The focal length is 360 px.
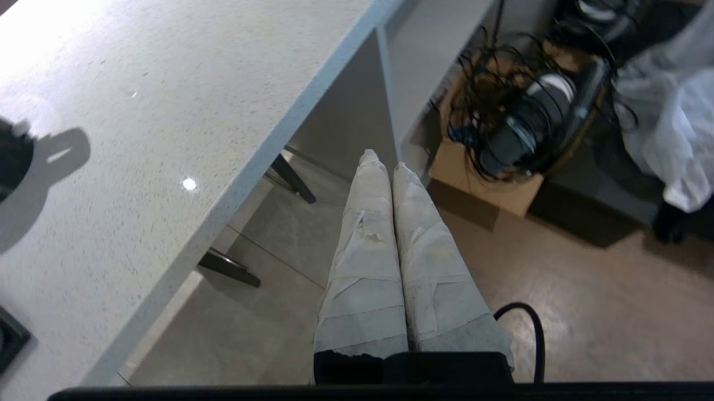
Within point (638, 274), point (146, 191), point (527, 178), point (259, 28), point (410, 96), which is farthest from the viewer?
point (638, 274)

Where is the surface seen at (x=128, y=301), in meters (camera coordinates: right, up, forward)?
(-0.245, -0.103, 0.370)

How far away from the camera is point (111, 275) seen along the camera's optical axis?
0.385 meters

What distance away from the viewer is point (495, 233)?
135.2cm

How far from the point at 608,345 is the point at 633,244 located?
370 mm

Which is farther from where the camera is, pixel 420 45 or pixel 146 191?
pixel 420 45

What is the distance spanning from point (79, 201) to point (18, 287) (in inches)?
4.34

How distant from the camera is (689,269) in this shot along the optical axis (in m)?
1.243

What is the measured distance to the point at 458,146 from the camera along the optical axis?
1.134 m

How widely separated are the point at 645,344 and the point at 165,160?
1477 mm

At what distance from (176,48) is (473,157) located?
850mm

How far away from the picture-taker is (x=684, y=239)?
1.238 meters

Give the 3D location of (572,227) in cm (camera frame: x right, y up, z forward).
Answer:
(73.0, -8.9, 125.8)

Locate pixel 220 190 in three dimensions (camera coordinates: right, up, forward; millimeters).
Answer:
(-162, 13, 406)

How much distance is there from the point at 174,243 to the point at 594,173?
1087 millimetres

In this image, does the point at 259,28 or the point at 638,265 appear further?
the point at 638,265

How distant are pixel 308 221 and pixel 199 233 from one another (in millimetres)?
947

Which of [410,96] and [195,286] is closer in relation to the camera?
[410,96]

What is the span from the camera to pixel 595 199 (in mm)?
1042

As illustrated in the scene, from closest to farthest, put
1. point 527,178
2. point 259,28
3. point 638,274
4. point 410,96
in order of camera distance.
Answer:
point 259,28 < point 410,96 < point 527,178 < point 638,274

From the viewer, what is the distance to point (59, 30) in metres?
0.560

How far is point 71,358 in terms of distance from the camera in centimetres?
35.6

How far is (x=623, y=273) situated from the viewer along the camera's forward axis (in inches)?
49.59
